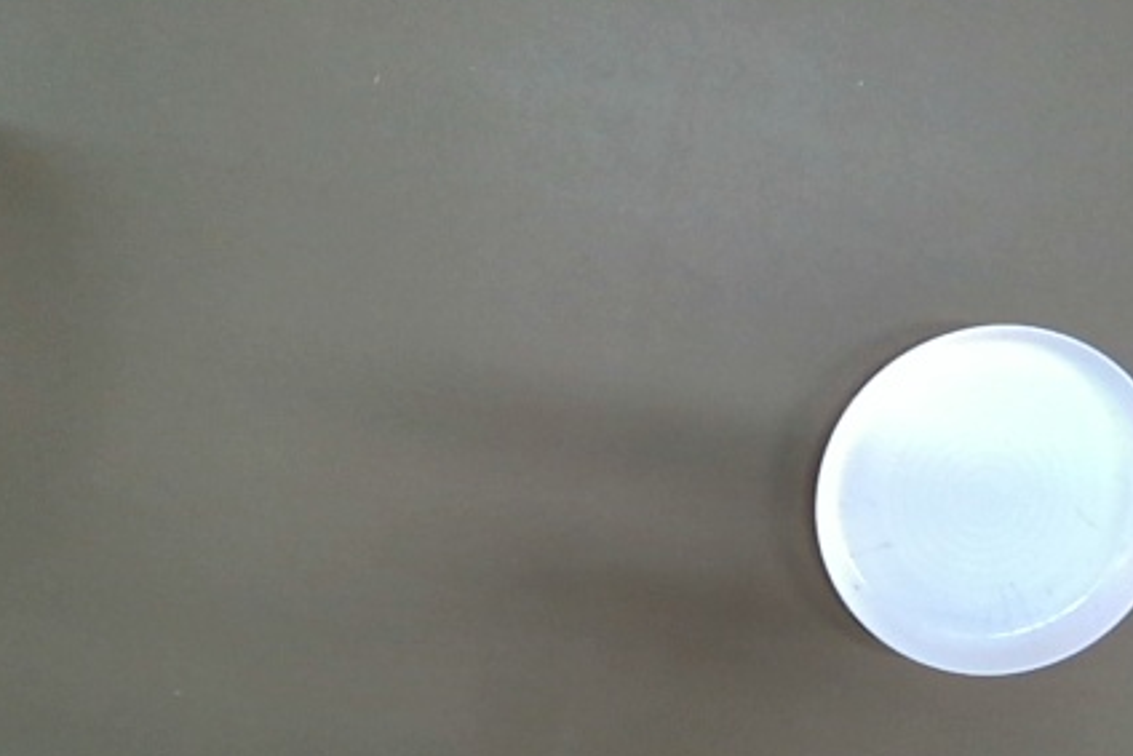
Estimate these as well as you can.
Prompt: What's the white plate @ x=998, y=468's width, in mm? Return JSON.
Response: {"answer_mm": 186}

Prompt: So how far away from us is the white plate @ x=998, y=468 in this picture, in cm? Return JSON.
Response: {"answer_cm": 54.2}

